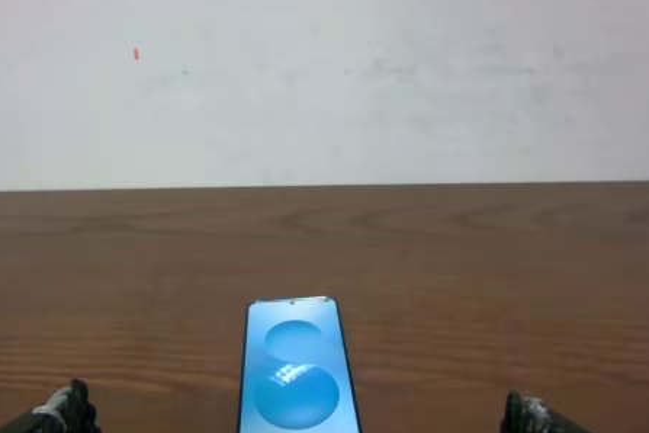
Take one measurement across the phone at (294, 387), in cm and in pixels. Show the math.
Physical span ≈ 7.4 cm
Edges: (240, 391), (352, 384)
Span in pixels = √((352 - 240)² + (391 - 384)²) = 112 px
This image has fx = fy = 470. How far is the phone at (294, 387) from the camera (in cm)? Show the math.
Distance = focal length × physical span / span in pixels = 470 × 7.4 / 112 = 31.1 cm
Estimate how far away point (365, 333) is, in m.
0.369
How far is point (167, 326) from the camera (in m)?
0.382
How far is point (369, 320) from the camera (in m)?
0.381
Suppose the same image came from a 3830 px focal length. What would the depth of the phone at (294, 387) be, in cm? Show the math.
Distance = focal length × physical span / span in pixels = 3830 × 7.4 / 112 = 253.1 cm
